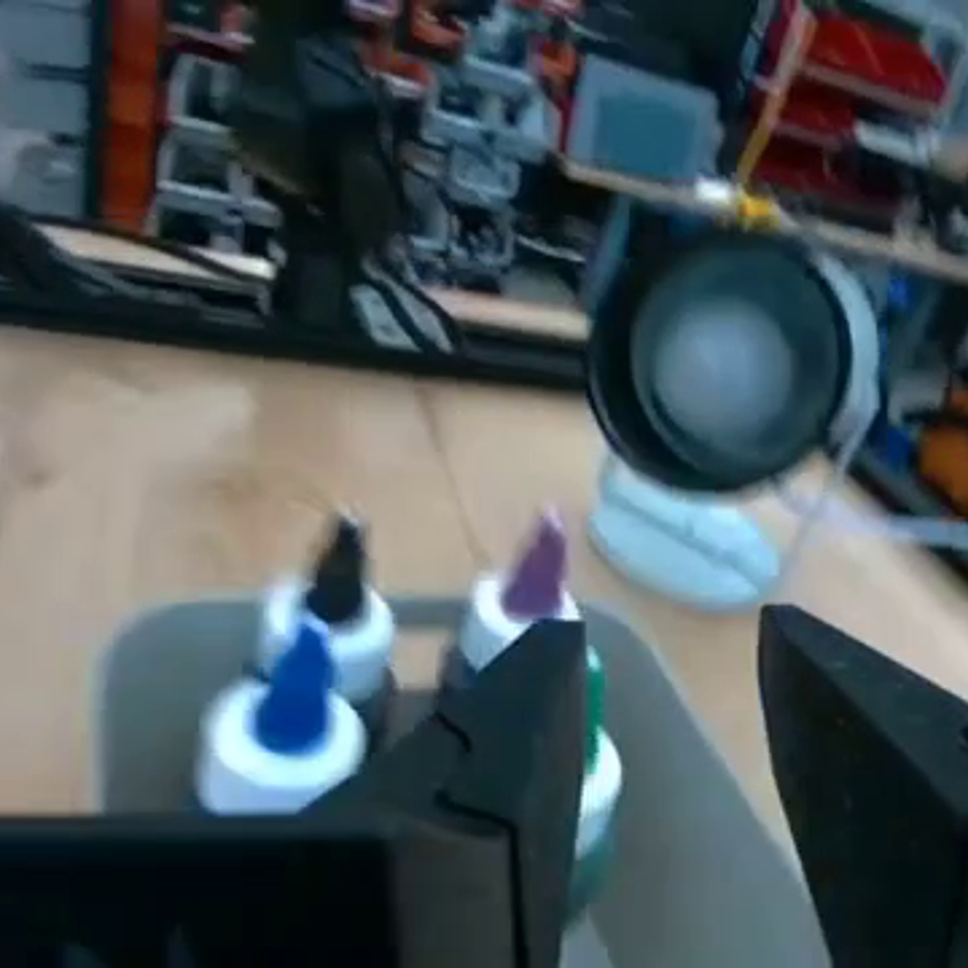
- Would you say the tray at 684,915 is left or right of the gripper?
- right
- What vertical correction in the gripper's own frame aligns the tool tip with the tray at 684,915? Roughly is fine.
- down 0.12 metres
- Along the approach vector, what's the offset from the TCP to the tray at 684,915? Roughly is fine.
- about 0.07 metres
